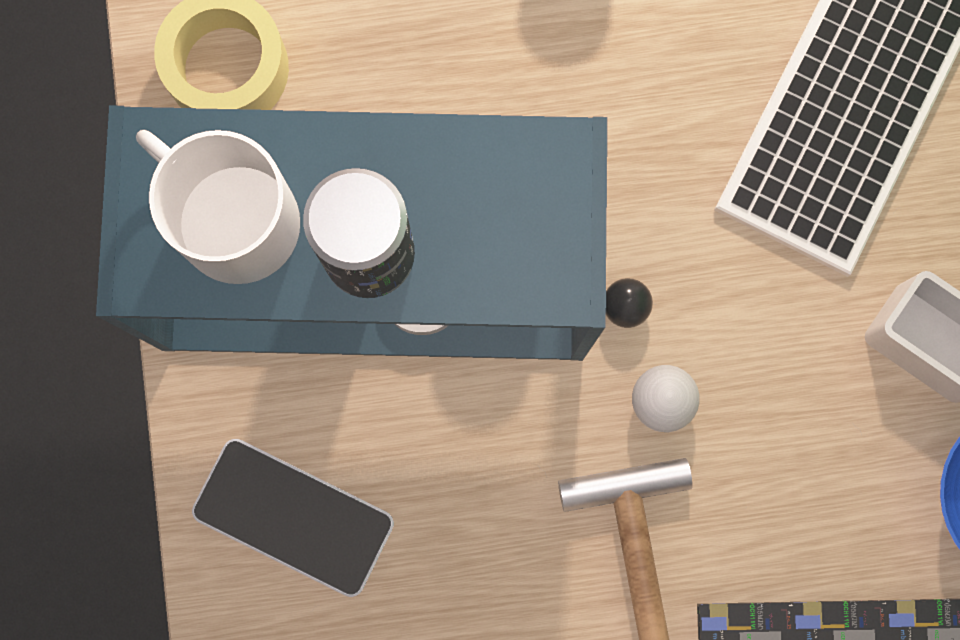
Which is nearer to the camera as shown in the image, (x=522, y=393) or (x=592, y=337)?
(x=592, y=337)

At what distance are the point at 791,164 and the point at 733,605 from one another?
0.383 metres

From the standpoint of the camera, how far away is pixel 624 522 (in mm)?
1155

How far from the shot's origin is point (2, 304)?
6.576 feet

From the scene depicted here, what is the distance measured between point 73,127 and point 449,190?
1.205 meters

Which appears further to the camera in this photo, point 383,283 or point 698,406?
point 698,406

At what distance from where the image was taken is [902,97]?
121.8cm

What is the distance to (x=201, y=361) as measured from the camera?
119.7 centimetres

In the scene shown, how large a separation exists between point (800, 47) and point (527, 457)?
17.16 inches

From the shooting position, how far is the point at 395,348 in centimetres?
118.8

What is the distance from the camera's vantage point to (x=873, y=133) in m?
1.213

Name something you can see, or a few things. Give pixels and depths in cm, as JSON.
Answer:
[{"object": "can", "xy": [360, 232], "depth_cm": 87.3}, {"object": "hammer", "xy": [633, 527], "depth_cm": 115.3}]

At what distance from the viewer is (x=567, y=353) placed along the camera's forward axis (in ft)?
3.897

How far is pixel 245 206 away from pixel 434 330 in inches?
9.40

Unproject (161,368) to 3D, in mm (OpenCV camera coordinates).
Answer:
(-276, 42, 1196)

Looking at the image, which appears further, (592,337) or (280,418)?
(280,418)

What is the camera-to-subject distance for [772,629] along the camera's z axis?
1.155 m

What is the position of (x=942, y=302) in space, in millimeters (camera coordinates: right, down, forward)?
(395, -15, 1178)
